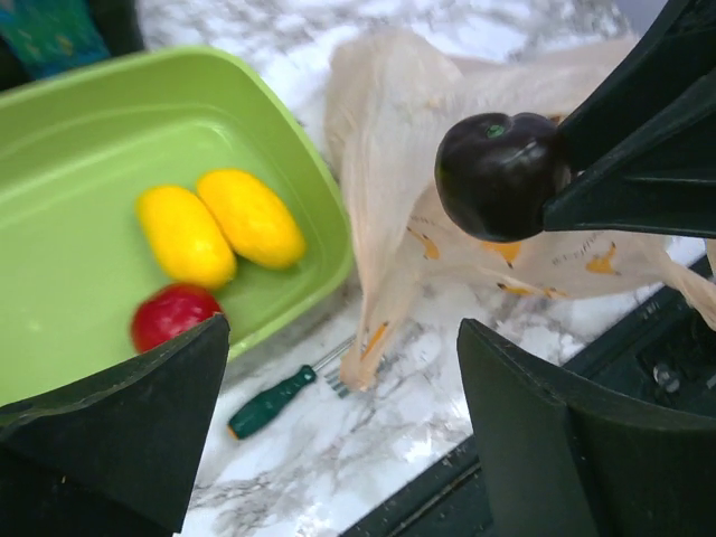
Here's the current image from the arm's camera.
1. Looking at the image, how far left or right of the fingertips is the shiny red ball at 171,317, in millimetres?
138 millimetres to the left
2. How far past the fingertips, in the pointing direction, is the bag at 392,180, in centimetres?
approximately 15.9 centimetres
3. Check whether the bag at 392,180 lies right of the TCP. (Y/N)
Y
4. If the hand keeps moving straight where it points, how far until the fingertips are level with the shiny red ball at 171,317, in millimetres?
approximately 107 millimetres
